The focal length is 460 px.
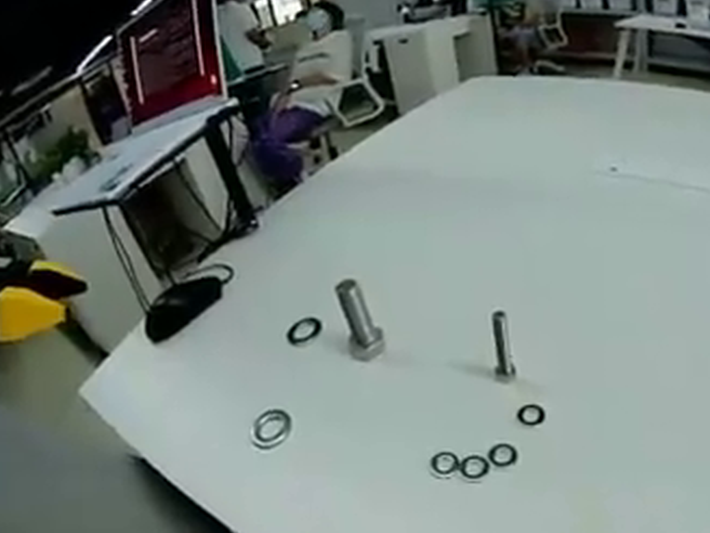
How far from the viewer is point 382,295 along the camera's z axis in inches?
17.52

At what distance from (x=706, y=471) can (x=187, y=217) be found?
2686 millimetres

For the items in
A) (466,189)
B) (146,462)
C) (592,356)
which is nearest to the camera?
(592,356)

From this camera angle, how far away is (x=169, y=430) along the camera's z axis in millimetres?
384

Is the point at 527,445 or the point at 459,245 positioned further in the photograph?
the point at 459,245

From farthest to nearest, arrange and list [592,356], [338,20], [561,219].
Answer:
[338,20]
[561,219]
[592,356]

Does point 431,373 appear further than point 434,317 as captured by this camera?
No

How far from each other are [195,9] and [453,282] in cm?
62.6

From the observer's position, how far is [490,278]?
41.7cm

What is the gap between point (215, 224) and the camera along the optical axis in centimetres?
251.7

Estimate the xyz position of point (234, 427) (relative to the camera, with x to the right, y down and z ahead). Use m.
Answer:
(-0.105, 0.130, 0.360)

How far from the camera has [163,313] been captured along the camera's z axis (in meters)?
0.53

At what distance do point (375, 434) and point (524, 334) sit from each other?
14.3 centimetres

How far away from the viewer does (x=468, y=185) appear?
59.9cm

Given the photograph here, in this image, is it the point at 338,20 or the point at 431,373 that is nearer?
the point at 431,373

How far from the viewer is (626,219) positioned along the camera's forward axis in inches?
17.17

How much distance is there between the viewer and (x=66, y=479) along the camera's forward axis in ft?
1.26

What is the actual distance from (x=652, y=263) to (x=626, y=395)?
16.9 centimetres

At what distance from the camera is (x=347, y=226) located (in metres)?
0.59

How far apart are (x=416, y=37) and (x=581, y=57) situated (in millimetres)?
2330

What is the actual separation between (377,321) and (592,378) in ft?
0.65

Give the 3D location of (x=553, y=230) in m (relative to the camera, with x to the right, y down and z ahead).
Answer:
(0.207, -0.044, 0.455)

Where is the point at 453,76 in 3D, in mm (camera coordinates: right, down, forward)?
(781, -1694, 3721)
